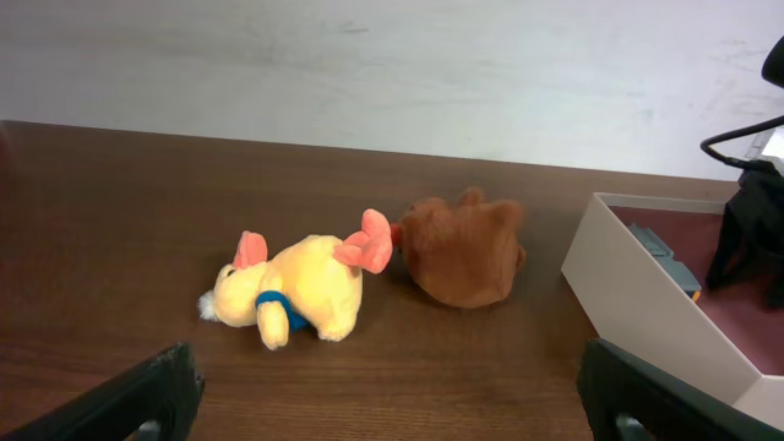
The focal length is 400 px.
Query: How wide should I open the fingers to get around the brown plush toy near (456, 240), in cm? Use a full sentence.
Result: To fit around the brown plush toy near (456, 240), the fingers should spread 9.7 centimeters.
